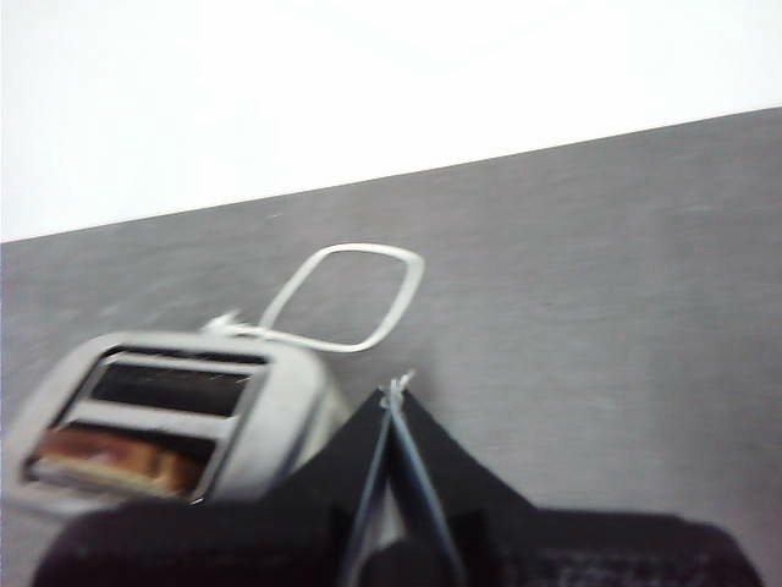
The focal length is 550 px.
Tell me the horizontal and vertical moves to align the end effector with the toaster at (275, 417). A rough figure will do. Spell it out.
nine centimetres to the left, fourteen centimetres down
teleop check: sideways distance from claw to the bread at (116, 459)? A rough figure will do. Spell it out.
nineteen centimetres to the left
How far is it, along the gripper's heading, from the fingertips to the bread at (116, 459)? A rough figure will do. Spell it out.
nineteen centimetres
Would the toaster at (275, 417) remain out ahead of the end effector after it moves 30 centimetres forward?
no
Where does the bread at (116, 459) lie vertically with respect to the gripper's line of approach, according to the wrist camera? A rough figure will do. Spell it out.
seventeen centimetres down
